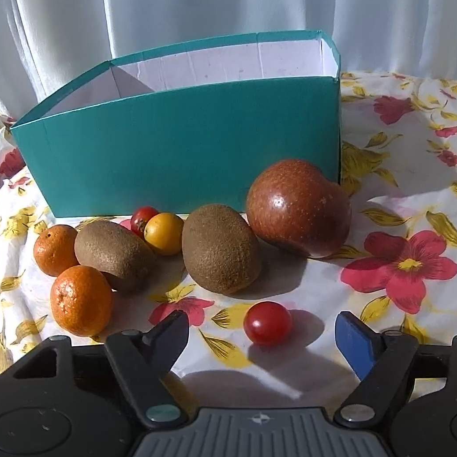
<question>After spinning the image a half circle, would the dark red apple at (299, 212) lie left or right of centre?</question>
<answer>left</answer>
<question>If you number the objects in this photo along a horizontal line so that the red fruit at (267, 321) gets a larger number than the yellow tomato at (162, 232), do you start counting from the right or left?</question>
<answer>left</answer>
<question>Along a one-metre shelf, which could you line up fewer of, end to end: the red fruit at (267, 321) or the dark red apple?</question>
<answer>the dark red apple</answer>
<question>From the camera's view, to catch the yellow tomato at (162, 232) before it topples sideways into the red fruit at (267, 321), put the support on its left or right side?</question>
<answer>right</answer>
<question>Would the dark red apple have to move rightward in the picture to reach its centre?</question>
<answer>no</answer>
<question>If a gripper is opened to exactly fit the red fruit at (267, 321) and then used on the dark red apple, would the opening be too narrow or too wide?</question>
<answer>too narrow</answer>
